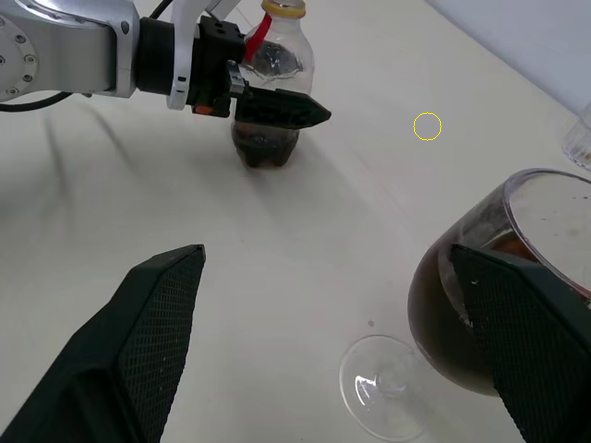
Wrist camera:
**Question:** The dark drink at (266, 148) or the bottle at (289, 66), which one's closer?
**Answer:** The bottle.

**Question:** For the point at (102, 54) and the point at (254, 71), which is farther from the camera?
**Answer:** The point at (254, 71).

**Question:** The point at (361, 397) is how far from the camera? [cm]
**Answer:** 24.0 centimetres.

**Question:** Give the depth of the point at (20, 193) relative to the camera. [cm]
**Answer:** 28.8 centimetres.

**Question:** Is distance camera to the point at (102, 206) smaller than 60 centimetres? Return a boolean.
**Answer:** True

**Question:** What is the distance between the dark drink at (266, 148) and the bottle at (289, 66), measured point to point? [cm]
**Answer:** 7.8 centimetres.

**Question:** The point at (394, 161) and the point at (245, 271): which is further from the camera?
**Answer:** The point at (394, 161).

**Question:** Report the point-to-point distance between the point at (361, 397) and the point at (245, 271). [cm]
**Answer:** 12.0 centimetres.

